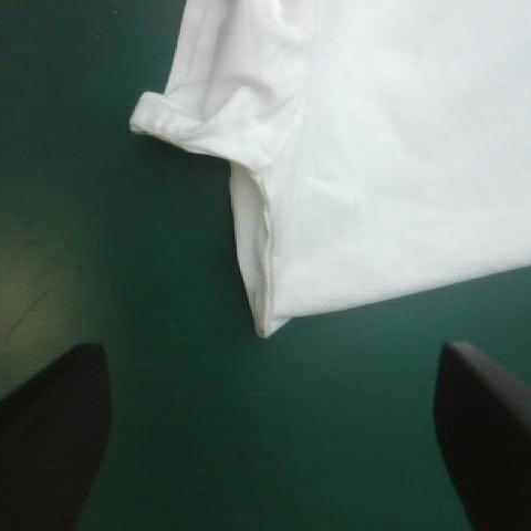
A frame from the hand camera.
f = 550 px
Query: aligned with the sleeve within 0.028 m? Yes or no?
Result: No.
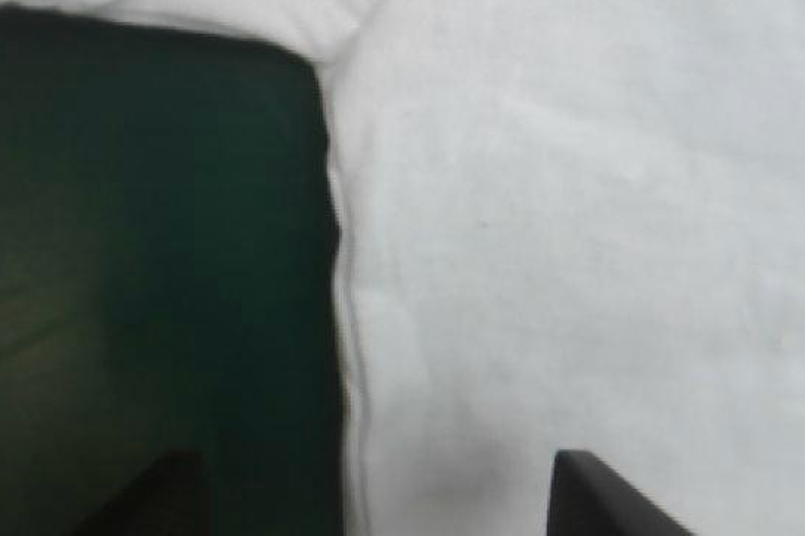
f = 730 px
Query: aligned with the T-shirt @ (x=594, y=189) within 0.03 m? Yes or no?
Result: No.
